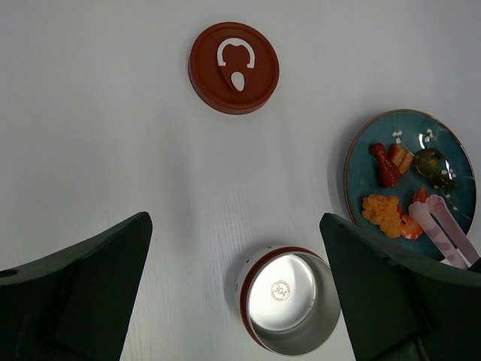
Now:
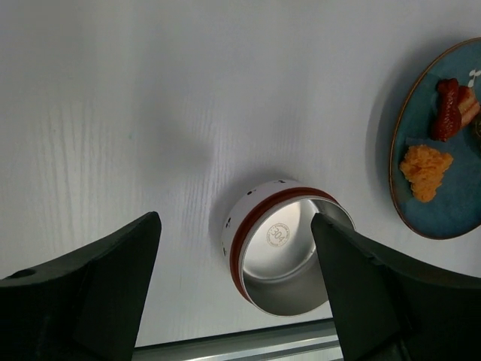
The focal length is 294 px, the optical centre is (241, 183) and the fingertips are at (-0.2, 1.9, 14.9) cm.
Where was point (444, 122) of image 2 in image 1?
[385, 173]
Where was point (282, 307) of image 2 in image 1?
[297, 349]
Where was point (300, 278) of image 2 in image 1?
[308, 325]
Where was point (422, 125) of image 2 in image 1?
[371, 179]
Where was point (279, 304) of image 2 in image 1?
[293, 348]
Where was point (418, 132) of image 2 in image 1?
[369, 185]
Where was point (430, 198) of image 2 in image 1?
[398, 233]
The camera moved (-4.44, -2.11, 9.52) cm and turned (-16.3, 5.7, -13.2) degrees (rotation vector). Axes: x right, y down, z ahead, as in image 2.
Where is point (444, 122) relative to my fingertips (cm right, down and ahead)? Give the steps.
In image 1: (385, 173)
Lens distortion: small
Without the rotation = (385, 173) rotated by (16.3, -5.7, 13.2) degrees = (363, 120)
Disparity in x = 363 - 444 = -81 px
Pixels from centre = 363 - 241 = 122 px
Depth = (focal length · move right - pixels from centre · move ahead) / disparity = (294 · (-4.44) - 122 · 9.52) / (-81) = (-1305.36 - 1161.44) / (-81) = -2466.8 / (-81) = 30.5 cm
Right of the camera ≈ 21.4 cm
Down from the camera ≈ -6.3 cm
Offset = (right, down, depth) - fingertips = (21.4, -6.3, 30.5) - (-0.2, 1.9, 14.9) = (21.6, -8.2, 15.6) cm
Between the fingers? no
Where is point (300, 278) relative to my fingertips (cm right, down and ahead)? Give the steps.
In image 1: (308, 325)
Lens distortion: small
Without the rotation = (308, 325) rotated by (16.3, -5.7, 13.2) degrees = (252, 238)
Disparity in x = 252 - 300 = -48 px
Pixels from centre = 252 - 241 = 11 px
Depth = (focal length · move right - pixels from centre · move ahead) / disparity = (294 · (-4.44) - 11 · 9.52) / (-48) = (-1305.36 - 104.72) / (-48) = -1410.08 / (-48) = 29.4 cm
Right of the camera = (x - centre x) · depth / focal length = (300 - 241) · 29.4 / 294 = 5.9 cm
Down from the camera = (y - centre y) · depth / focal length = (278 - 183) · 29.4 / 294 = 9.5 cm
Offset = (right, down, depth) - fingertips = (5.9, 9.5, 29.4) - (-0.2, 1.9, 14.9) = (6.1, 7.6, 14.5) cm
Between the fingers? no
